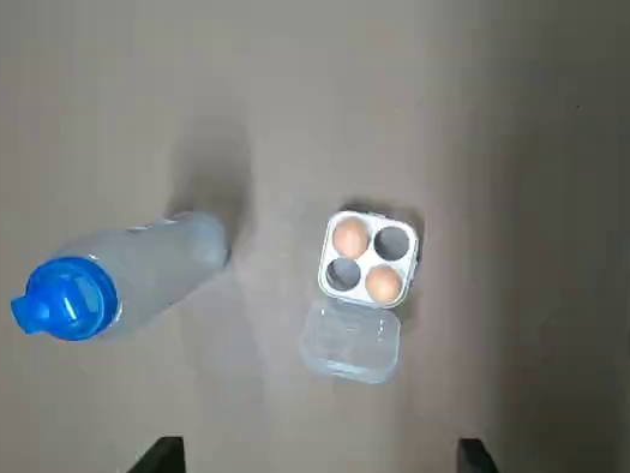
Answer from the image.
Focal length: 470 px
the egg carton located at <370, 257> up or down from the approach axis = up
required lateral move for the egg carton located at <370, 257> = right
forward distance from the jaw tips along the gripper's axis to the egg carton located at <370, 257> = 0.381 m
